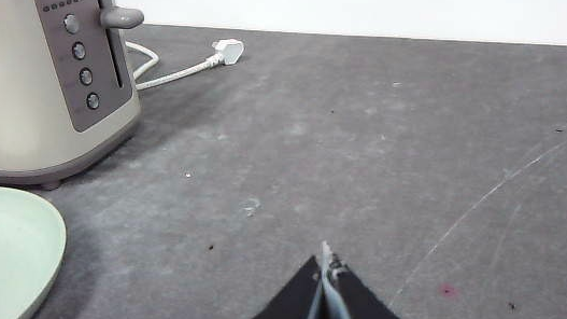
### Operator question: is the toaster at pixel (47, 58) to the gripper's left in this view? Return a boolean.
true

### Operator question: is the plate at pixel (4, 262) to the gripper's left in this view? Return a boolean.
true

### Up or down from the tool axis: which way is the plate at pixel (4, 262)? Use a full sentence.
For pointing at the plate at pixel (4, 262), the required vertical shift in the gripper's own frame is down.

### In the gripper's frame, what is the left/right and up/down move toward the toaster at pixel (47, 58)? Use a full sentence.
To center the toaster at pixel (47, 58) on the tool axis, the gripper moves 20.0 cm left and 2.2 cm up.

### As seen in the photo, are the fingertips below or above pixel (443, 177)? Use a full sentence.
The fingertips appear below pixel (443, 177) in the photo.

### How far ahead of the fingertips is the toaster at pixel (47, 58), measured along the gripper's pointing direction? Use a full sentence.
Depth-wise, along the approach, the toaster at pixel (47, 58) lies in front of the fingers by 24.4 cm.

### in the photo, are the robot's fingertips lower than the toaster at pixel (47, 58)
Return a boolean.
True.

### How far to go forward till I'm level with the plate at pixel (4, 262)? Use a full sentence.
The approach depth from the fingertips to the plate at pixel (4, 262) is about 15.2 cm.

